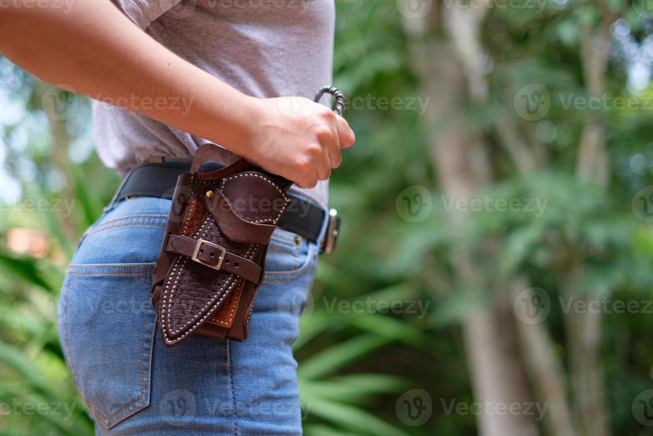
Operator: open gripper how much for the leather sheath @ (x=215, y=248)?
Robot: roughly 4.1 inches
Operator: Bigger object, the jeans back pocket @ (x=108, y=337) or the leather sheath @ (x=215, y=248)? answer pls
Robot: the leather sheath
